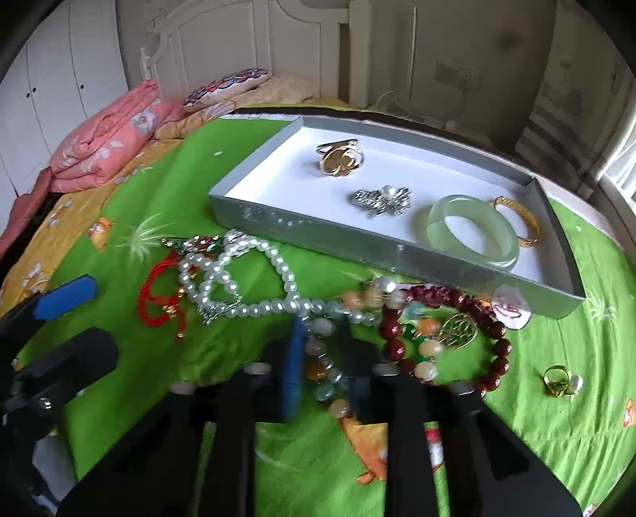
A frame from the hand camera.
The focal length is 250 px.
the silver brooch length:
49mm
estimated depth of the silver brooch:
178mm
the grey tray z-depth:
153mm
